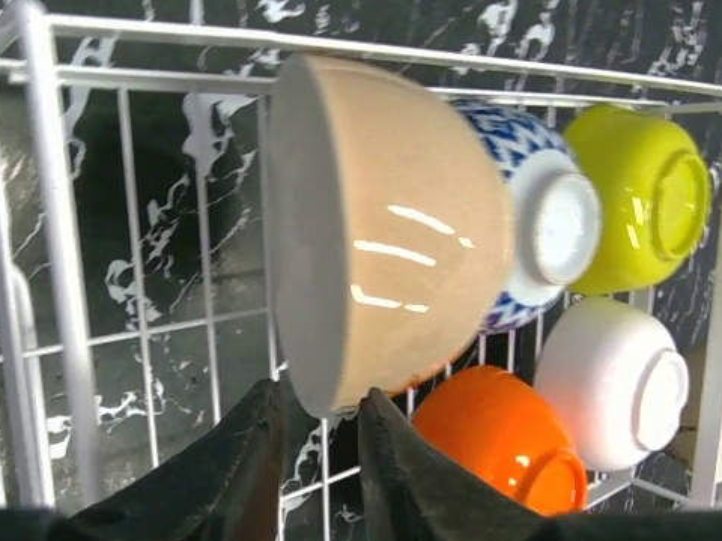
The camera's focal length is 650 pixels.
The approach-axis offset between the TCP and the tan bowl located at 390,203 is 5.0 cm.
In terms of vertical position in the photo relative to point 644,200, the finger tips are further down.
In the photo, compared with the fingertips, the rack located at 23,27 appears higher.
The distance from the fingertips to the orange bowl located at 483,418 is 17.6 cm.
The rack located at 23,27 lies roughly 9.2 cm from the fingertips.
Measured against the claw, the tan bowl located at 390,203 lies right.
